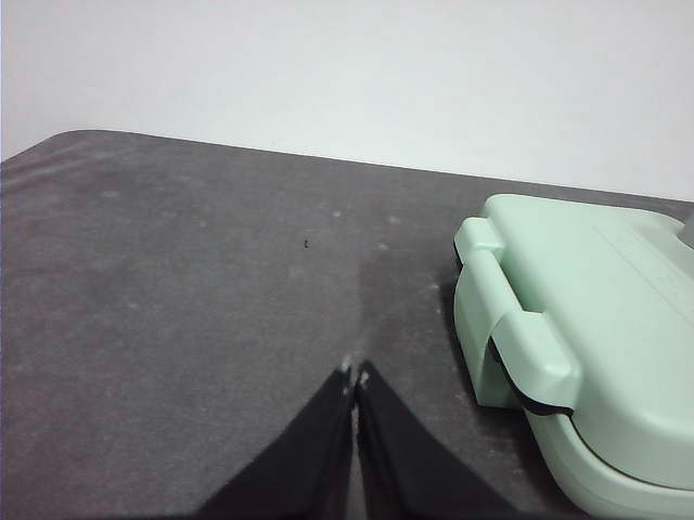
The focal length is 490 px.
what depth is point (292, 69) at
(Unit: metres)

It's about 0.652m away.

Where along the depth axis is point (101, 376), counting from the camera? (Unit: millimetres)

Depth: 288mm.

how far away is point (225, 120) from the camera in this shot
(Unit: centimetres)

Looks like 67.9cm.

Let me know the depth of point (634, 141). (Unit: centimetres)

Estimated at 71.3cm.

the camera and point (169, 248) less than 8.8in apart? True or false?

False

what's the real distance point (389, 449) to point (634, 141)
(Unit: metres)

Best guess: 0.773m.

